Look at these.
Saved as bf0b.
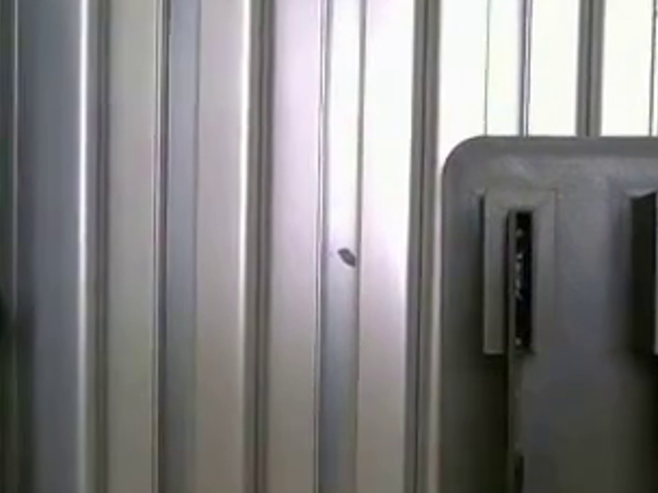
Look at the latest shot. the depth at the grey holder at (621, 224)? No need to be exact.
Approximately 20 centimetres.
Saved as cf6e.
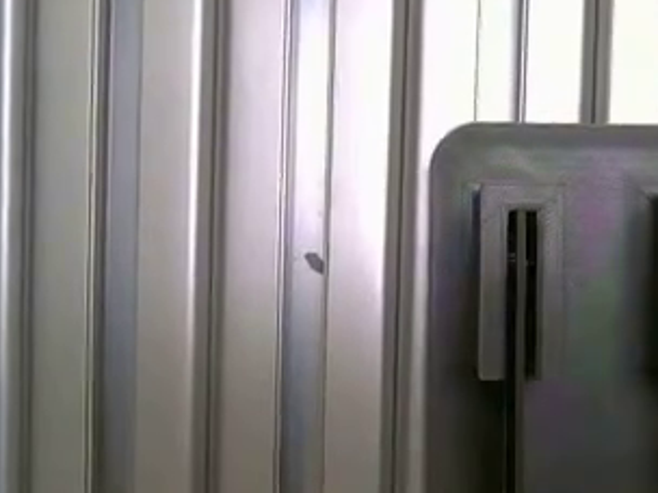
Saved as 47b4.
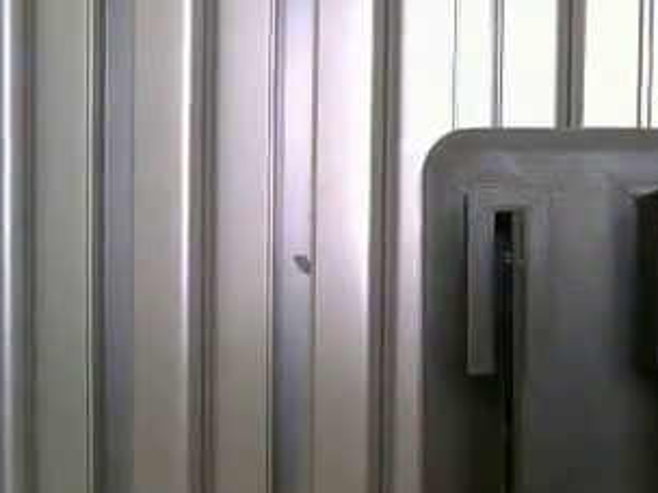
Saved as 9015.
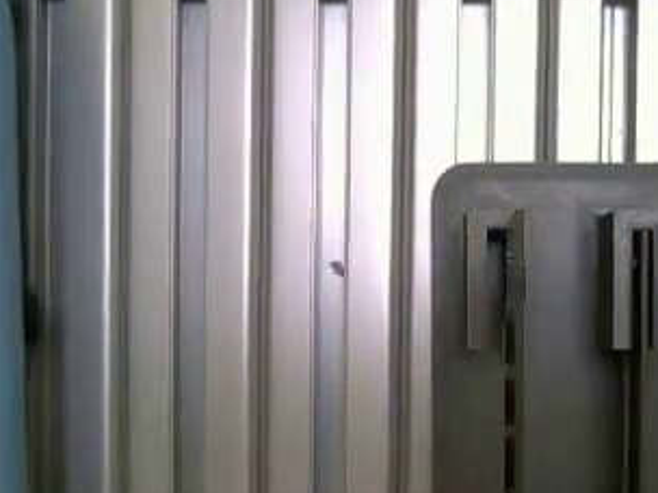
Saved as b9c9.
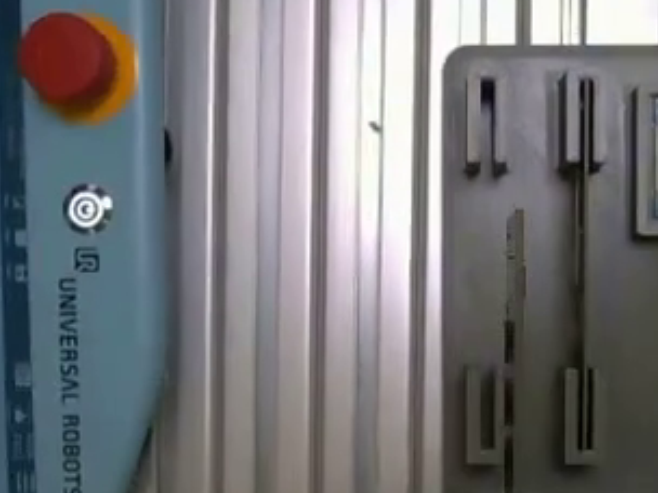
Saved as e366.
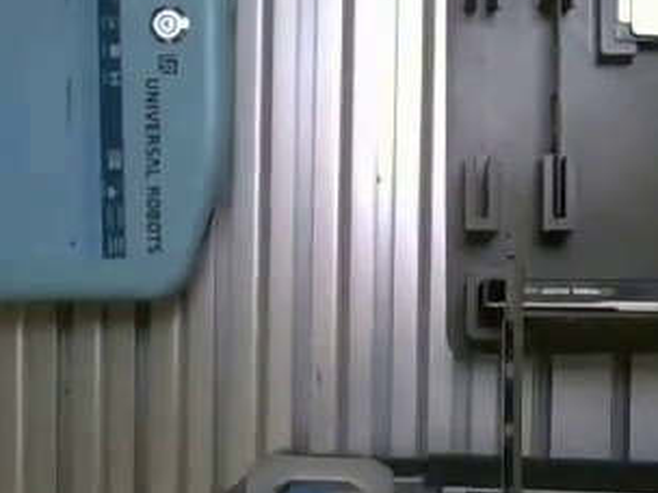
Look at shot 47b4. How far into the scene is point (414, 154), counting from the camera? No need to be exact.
Approximately 19 centimetres.
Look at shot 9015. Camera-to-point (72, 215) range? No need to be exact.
Approximately 26 centimetres.
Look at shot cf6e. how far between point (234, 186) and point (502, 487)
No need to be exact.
Approximately 9 centimetres.
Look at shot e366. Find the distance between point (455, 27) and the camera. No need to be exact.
Approximately 42 centimetres.
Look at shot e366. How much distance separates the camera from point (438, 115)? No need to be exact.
Approximately 43 centimetres.
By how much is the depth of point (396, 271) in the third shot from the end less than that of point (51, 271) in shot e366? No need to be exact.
16 centimetres.
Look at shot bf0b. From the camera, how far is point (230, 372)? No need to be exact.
Approximately 22 centimetres.
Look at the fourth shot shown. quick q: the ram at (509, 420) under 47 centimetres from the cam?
Yes.
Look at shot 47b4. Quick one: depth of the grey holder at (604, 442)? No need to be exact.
Approximately 17 centimetres.
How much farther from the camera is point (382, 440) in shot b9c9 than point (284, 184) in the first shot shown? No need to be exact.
12 centimetres.
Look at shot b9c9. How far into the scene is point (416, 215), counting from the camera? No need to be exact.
Approximately 34 centimetres.
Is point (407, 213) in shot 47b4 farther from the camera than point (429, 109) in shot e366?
No.
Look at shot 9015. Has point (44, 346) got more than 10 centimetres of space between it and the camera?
Yes.
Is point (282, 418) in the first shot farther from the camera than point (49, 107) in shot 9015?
No.
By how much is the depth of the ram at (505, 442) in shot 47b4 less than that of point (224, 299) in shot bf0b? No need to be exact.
5 centimetres.
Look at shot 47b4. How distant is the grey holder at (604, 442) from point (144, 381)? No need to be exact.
Approximately 10 centimetres.
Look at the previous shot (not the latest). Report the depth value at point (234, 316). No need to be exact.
Approximately 35 centimetres.
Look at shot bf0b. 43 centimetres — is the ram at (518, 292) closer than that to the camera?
Yes.
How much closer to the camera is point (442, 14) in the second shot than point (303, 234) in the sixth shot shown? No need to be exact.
25 centimetres.
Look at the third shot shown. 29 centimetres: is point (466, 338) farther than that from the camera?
No.
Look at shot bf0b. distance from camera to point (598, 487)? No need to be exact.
Approximately 19 centimetres.
